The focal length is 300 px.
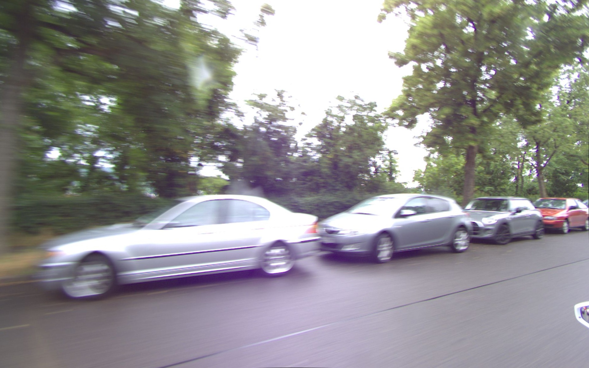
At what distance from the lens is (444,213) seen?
7610 mm

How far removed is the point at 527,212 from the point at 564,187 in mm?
25115

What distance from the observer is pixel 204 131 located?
11503mm

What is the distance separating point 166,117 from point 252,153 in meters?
6.35

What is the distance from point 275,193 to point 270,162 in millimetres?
1968

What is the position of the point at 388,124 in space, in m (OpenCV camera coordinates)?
(5.07, -3.32, 16.73)

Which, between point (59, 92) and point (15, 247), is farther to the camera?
point (59, 92)

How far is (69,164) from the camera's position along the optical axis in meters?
14.5

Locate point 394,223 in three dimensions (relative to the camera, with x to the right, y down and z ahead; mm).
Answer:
(2172, 803, 6733)

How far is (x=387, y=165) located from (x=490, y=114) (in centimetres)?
1261

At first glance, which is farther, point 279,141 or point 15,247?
point 279,141

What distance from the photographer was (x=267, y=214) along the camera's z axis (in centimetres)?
569

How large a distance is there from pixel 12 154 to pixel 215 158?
6.79 m

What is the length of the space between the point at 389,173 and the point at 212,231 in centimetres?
2384

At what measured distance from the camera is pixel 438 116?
12.4 m

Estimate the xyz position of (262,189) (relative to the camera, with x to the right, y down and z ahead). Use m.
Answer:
(-1.53, 0.13, 13.56)

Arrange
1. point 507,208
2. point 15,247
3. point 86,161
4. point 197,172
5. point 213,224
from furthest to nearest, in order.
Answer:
point 86,161, point 197,172, point 507,208, point 15,247, point 213,224

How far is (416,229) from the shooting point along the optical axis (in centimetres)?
707

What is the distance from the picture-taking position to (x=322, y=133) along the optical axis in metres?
16.7

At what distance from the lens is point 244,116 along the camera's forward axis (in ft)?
38.6

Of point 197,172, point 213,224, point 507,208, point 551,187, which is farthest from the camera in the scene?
point 551,187

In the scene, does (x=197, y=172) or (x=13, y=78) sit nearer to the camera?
(x=13, y=78)

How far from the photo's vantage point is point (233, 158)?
12456 millimetres
